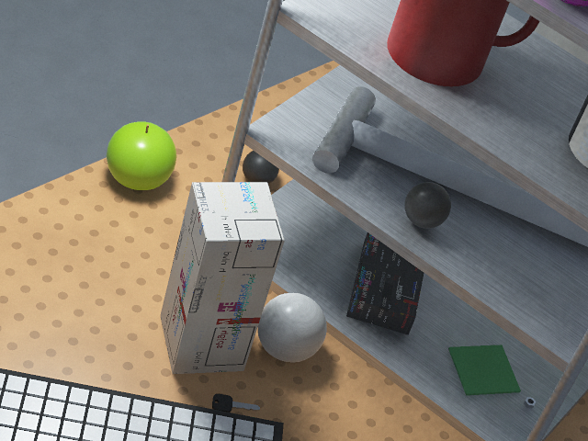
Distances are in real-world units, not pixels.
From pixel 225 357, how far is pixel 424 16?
37.7 cm

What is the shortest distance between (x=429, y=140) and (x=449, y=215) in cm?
10.4

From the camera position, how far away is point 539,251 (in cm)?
136.7

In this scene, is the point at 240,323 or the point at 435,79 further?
the point at 240,323

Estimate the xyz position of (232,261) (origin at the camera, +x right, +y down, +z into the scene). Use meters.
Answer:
(-0.053, 0.036, 1.276)

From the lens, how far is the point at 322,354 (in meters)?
1.44

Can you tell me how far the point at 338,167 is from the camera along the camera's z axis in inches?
53.86

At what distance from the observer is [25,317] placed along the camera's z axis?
1385 millimetres

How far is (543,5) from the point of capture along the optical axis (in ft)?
3.67

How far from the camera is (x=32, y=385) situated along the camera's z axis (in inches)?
51.60

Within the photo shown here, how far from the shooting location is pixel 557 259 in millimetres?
1365

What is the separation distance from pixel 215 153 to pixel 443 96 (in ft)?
1.35

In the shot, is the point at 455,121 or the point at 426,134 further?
the point at 426,134

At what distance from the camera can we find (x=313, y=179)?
53.86 inches

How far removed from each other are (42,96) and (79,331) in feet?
4.65

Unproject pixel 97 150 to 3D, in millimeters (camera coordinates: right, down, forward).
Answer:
(-358, -128, 2670)

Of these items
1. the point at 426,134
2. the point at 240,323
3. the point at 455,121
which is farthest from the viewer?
the point at 426,134
